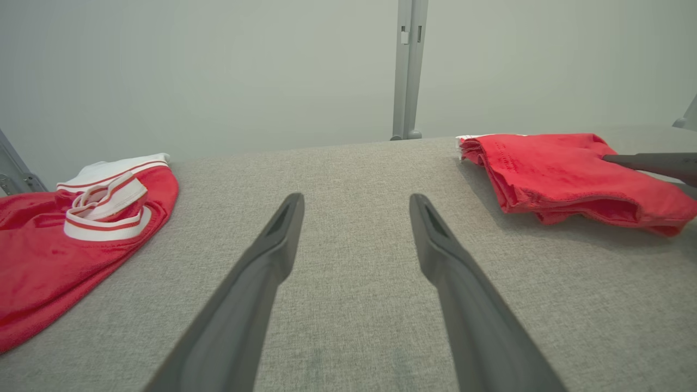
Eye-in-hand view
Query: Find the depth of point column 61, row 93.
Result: Approximately 57.7 centimeters
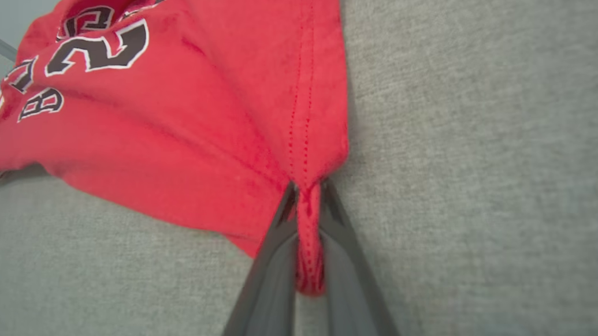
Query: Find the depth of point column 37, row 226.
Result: Approximately 17.2 centimeters
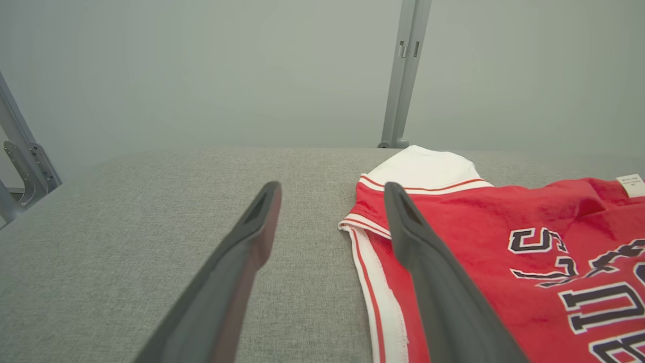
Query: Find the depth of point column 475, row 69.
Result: Approximately 66.5 centimeters
